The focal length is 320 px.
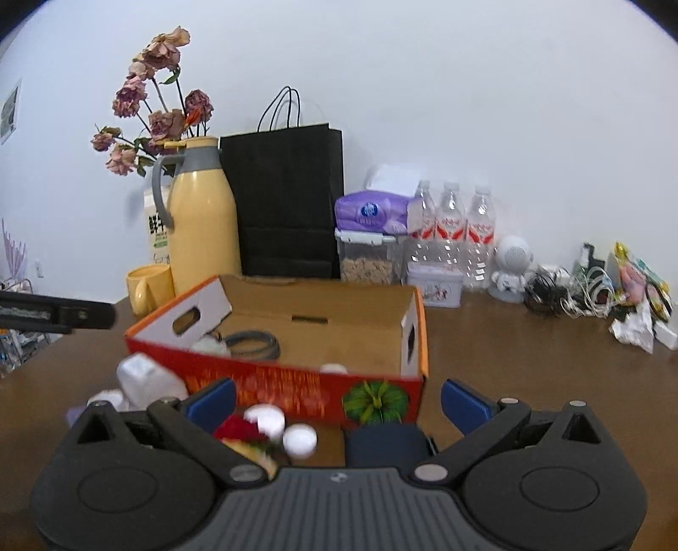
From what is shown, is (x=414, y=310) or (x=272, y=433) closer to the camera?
(x=272, y=433)

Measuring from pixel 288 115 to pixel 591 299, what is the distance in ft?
2.539

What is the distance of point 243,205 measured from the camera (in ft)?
2.001

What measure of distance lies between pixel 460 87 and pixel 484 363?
0.547 m

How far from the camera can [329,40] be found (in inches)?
20.30

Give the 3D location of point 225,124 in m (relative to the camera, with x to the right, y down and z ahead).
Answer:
(-0.280, -0.442, 0.641)

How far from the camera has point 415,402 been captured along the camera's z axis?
25.6 centimetres

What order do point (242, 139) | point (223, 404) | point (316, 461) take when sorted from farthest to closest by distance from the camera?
point (242, 139) > point (316, 461) > point (223, 404)

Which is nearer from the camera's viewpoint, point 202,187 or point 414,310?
point 414,310

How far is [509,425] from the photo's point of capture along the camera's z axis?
0.072 m

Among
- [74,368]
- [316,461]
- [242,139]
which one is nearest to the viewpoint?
[316,461]

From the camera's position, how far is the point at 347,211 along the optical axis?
541 millimetres

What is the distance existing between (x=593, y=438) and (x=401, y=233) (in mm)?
482

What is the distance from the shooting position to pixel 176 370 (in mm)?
298

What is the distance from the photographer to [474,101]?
510 mm

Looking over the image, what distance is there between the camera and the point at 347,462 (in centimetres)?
22.7

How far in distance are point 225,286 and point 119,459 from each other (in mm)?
484

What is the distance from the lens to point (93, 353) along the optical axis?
0.387m

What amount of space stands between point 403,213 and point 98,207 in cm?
102.4

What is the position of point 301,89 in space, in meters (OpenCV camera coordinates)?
(-0.085, -0.481, 0.576)

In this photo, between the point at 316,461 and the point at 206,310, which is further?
the point at 206,310

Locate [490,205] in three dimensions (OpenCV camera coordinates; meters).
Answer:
(0.303, -0.203, 0.563)

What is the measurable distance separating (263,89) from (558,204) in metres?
0.717
